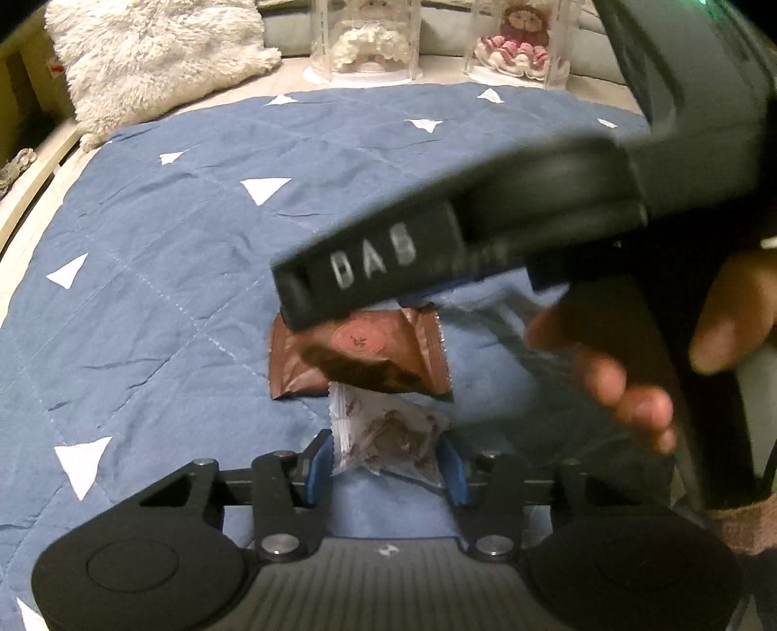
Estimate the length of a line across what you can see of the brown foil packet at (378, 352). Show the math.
True span ≈ 9.3 cm
Edges: (269, 354), (443, 351)
Apparent span = √((443 − 269)² + (354 − 351)²) = 174 px
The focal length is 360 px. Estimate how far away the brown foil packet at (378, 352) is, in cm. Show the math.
Distance from the camera = focal length × true span / apparent span = 360 × 9.3 / 174 = 19.2 cm
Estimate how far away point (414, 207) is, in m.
0.07
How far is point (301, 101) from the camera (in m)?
0.35
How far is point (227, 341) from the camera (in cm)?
18.5
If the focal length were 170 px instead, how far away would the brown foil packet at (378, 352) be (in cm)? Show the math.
Distance from the camera = focal length × true span / apparent span = 170 × 9.3 / 174 = 9.1 cm
